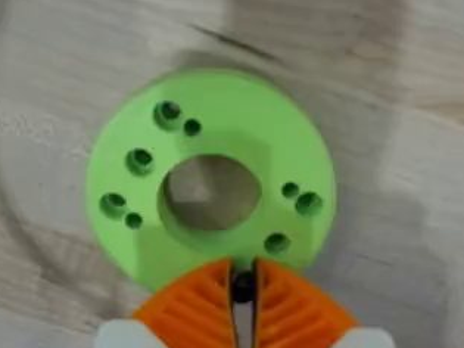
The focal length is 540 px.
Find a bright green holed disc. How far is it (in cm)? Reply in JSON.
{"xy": [208, 111], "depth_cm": 19.7}
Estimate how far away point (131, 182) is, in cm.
20.3
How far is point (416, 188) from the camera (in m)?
0.212
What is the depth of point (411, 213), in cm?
21.7
